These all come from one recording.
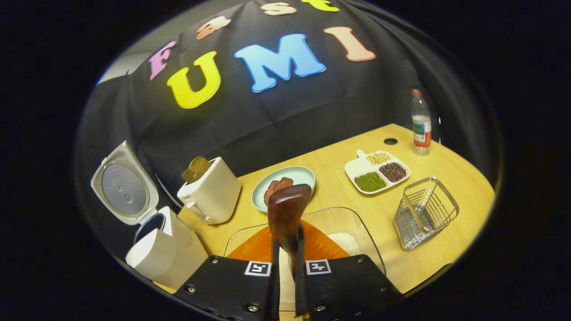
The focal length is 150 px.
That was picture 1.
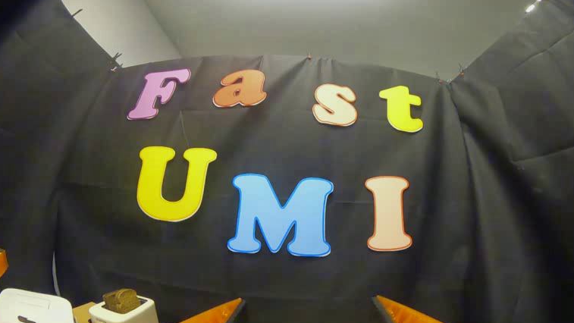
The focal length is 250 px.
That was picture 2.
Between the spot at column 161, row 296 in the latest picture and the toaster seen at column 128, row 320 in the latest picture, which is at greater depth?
spot at column 161, row 296 in the latest picture

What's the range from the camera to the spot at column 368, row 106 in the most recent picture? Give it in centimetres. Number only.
101.9

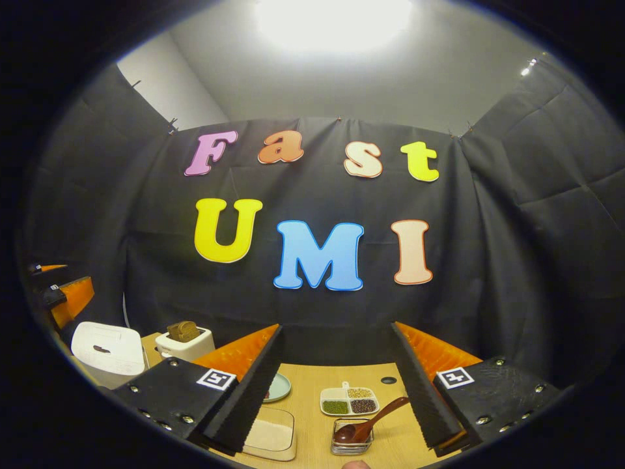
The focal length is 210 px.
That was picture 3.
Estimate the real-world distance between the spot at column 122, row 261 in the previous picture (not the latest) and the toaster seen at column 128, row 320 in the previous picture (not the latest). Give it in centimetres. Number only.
44.0

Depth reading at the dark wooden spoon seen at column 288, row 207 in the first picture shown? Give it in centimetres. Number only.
7.8

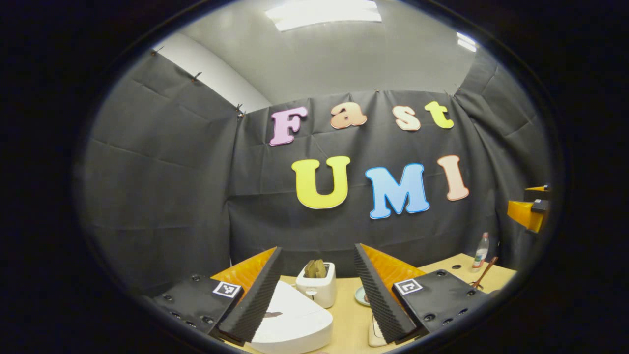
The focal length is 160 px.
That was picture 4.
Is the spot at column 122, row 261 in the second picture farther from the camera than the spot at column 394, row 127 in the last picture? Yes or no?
No

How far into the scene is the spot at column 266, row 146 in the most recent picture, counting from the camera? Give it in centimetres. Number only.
110.9

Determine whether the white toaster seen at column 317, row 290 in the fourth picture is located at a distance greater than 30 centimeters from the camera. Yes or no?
Yes

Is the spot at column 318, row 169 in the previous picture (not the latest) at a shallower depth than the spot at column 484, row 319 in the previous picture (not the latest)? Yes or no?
No

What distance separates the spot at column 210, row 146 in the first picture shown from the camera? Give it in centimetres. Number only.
64.1

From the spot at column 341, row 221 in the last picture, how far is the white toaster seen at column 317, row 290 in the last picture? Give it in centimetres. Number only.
44.1

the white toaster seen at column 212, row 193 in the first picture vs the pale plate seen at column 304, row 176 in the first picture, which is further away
pale plate

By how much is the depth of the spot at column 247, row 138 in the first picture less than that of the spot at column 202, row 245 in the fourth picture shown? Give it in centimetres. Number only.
9.7

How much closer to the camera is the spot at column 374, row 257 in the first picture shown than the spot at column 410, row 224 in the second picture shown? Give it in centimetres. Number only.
60.4

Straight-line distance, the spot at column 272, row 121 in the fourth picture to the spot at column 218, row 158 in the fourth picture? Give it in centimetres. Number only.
54.6

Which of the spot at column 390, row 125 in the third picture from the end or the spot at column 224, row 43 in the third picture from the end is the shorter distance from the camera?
spot at column 390, row 125 in the third picture from the end

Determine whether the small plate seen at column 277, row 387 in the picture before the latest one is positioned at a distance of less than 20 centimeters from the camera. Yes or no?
No

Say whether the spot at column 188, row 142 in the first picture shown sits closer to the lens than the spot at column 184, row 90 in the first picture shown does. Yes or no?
No

